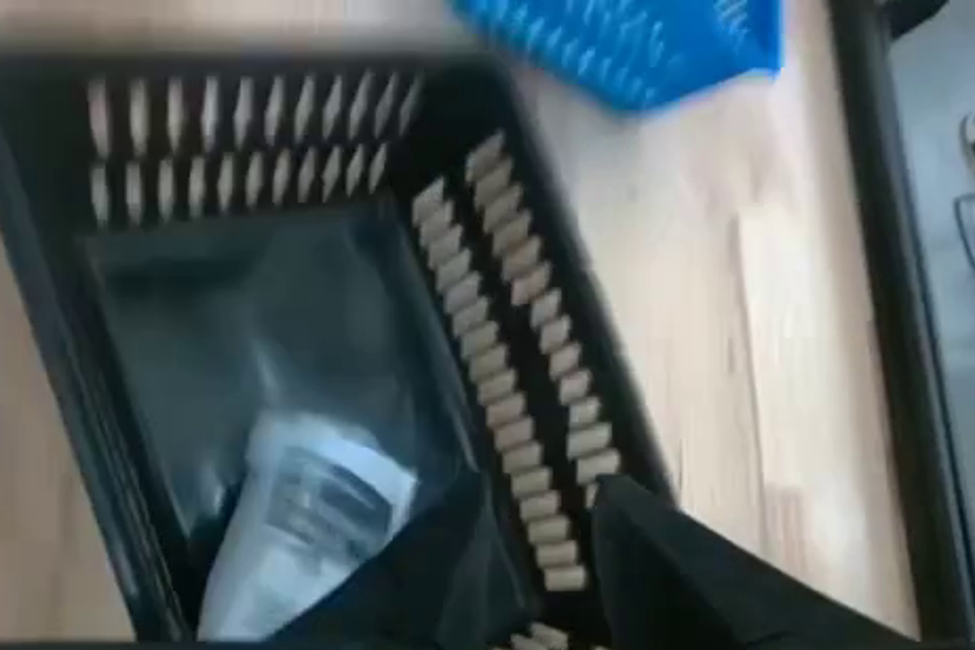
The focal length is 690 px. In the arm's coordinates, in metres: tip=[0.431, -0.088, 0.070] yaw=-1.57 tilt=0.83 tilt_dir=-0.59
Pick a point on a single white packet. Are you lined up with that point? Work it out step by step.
Single white packet: pixel (298, 507)
Going straight down, the gripper lands at: (365, 530)
Offset right in the image ≈ -0.017 m
Offset up in the image ≈ 0.005 m
Image right, in the arm's axes = (cos(yaw), sin(yaw)) = (cos(-1.57), sin(-1.57)) = (0.001, -1.000)
Image up, in the arm's axes = (-sin(yaw), cos(yaw)) = (1.000, 0.001)
Move = offset right × image right + offset up × image up = -0.017 × (0.001, -1.000) + 0.005 × (1.000, 0.001) = (0.005, 0.017) m
Target = tip + move = (0.431, -0.088) + (0.005, 0.017) = (0.436, -0.071) m
Length of the move = √(0.005² + 0.017²) = 0.018 m
Lined up (within 0.02 m)? 0.018 < 0.02, so yes
